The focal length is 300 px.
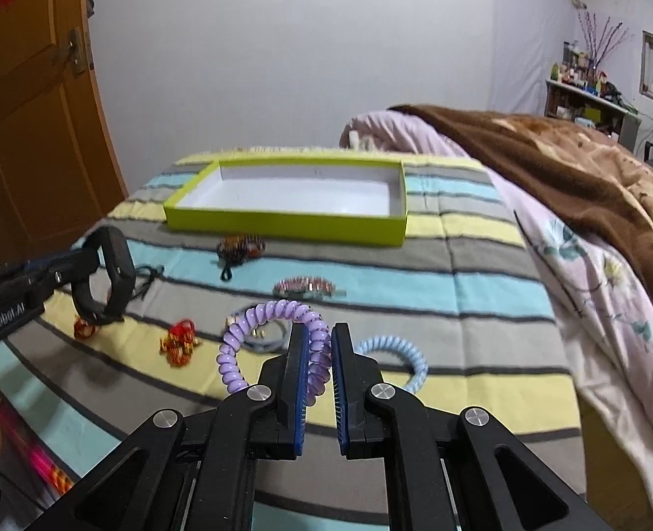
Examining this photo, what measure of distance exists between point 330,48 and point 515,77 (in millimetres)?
1293

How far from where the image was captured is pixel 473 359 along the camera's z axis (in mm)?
192

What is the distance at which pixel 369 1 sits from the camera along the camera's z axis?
3.310ft

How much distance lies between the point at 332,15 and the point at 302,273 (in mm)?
1356

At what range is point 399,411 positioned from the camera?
2.61 inches

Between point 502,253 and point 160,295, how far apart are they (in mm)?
341

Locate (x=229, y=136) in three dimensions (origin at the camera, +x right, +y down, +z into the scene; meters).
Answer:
(-0.445, -0.594, 1.264)

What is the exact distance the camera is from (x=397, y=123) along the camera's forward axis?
67.0cm

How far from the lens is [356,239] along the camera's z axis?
0.978 ft

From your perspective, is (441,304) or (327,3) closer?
(441,304)

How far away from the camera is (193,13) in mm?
848

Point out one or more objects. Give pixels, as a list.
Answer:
- purple coiled-plastic hair tie (265, 320)

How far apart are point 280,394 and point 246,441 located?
20 mm

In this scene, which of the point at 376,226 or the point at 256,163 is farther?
the point at 256,163

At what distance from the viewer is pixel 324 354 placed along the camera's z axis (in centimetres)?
12.1

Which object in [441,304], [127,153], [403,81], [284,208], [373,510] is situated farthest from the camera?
[403,81]

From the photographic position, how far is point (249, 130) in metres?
1.272

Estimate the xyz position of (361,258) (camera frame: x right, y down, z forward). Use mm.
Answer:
(33, -7, 286)
